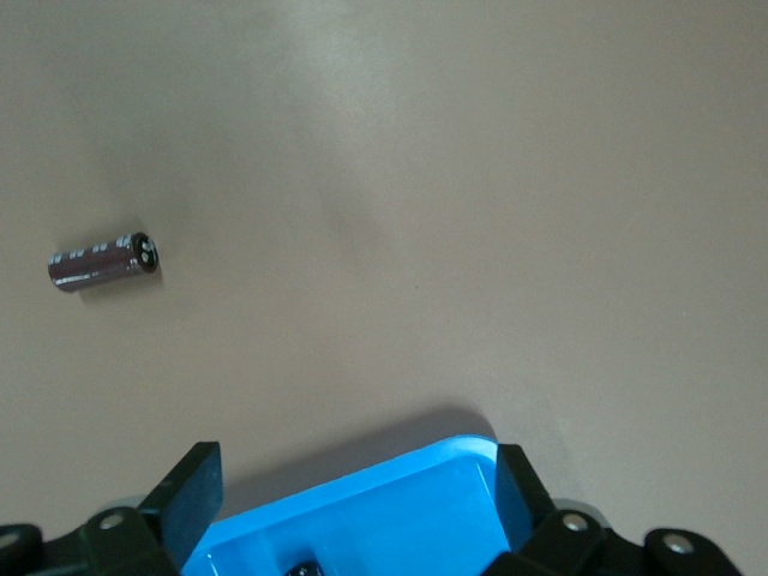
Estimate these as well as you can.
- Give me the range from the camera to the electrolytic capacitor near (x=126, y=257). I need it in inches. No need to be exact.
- 12 inches
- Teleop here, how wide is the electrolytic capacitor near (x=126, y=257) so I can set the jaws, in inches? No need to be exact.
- 1 inch
